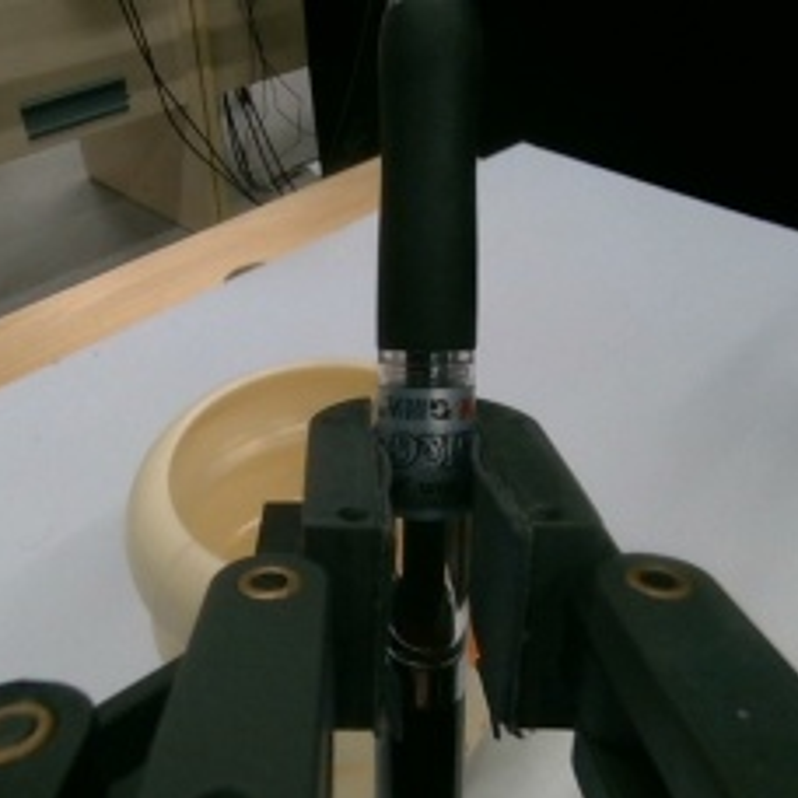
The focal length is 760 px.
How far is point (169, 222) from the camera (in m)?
1.857
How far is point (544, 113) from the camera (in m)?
1.095
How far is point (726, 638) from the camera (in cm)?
6.2
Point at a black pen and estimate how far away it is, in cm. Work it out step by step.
Location: (435, 358)
Edges: (376, 417), (474, 418)
Span in the image = √((474 - 376)² + (418 - 417)²) = 98 px
Physical span ≈ 1.2 cm
Distance = focal length × physical span / span in the image = 760 × 1.2 / 98 = 9.3 cm
